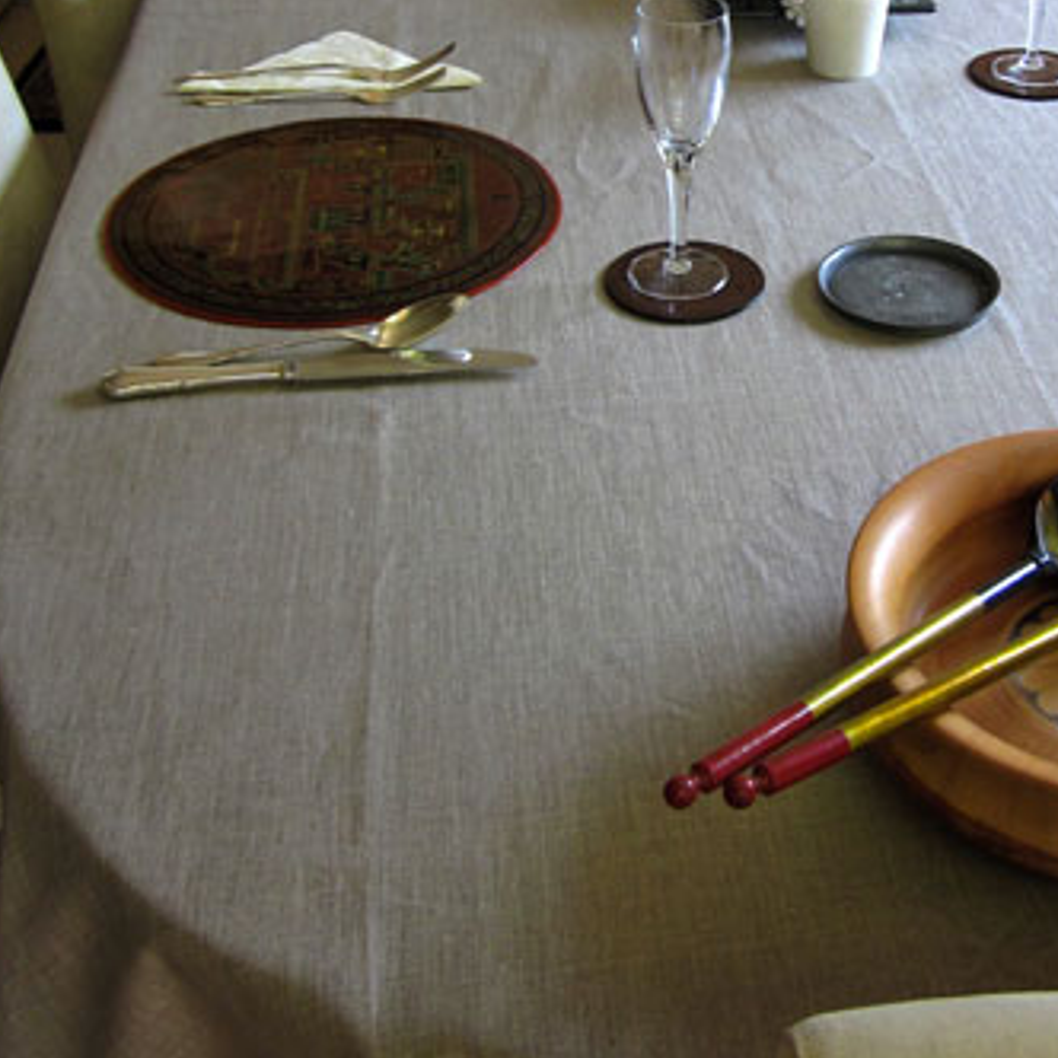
Distance of the champagne flute near <680, 125> from the lens? (Unit: m) -> 1.22
the silver knife near <310, 371> vs the silver spoon near <368, 336>, which is bigger irl -> silver knife
The silver knife near <310, 371> — depth? (Unit: m) -> 1.20
